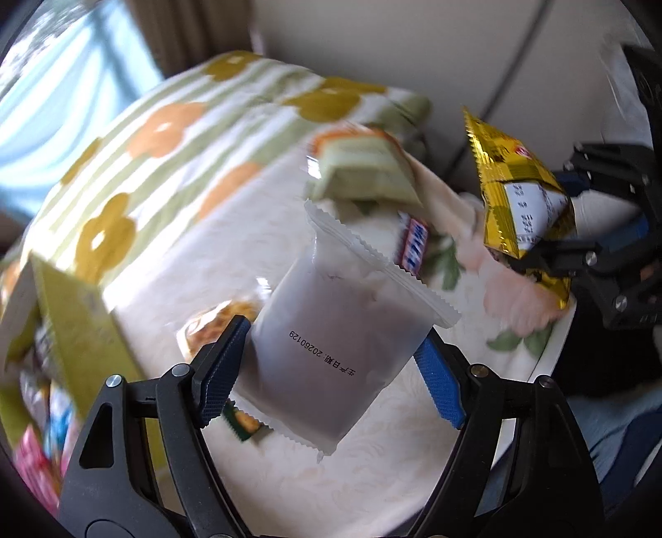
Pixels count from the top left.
nearer item, the white packet at [343, 339] vs the cream cloth at [173, 257]	The white packet
depth difference (pixel [398, 101] farther than pixel [181, 287])	26.8 cm
depth reading for the green-and-white packet at [364, 169]	24.4 cm
the cream cloth at [173, 257] → the white packet at [343, 339] length	25.8 cm
viewer distance to pixel [208, 155]	58.1 cm
z offset pixel [504, 329] from pixel [524, 258]	12.2 cm
pixel [352, 332] range from camera	9.6 cm
